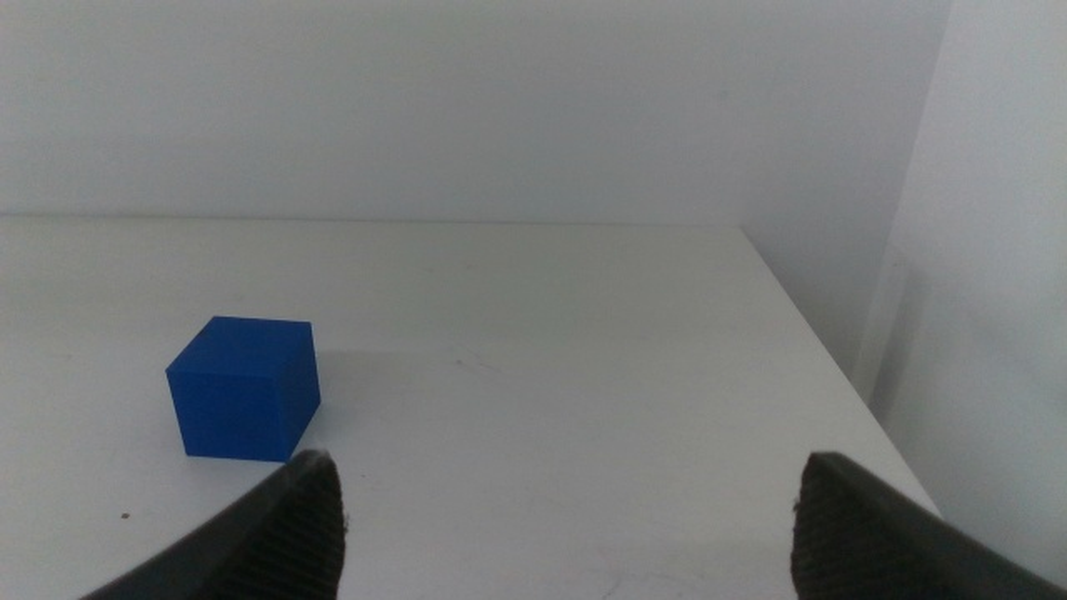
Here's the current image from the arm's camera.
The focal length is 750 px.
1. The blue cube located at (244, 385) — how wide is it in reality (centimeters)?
Something like 7.5 centimeters.
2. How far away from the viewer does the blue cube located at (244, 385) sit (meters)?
Somewhere near 0.350 meters.
